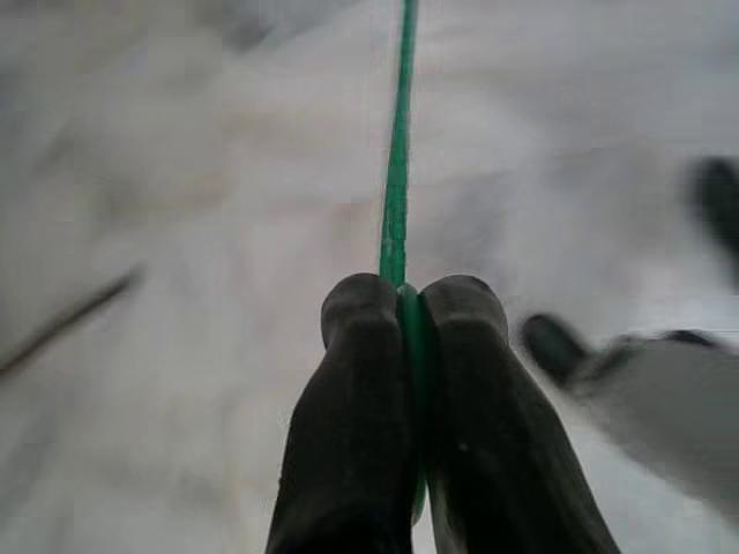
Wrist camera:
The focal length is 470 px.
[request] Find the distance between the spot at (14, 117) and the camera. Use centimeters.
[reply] 76.7
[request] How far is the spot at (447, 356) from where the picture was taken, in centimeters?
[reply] 6.8
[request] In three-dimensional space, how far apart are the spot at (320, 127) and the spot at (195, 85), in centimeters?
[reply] 20.8
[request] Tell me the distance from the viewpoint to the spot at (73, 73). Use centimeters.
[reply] 74.4
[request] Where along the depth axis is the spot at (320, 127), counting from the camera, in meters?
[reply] 0.695
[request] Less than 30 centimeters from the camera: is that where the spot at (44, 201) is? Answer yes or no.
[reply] no
